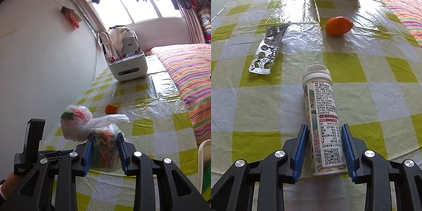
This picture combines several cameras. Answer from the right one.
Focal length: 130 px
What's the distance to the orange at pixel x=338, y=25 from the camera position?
7.7 in
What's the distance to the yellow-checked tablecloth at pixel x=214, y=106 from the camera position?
5.0 in
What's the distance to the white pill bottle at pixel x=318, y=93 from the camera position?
4.9 in
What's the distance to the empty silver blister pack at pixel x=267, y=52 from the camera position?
6.6 in
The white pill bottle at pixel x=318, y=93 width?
1.1 in
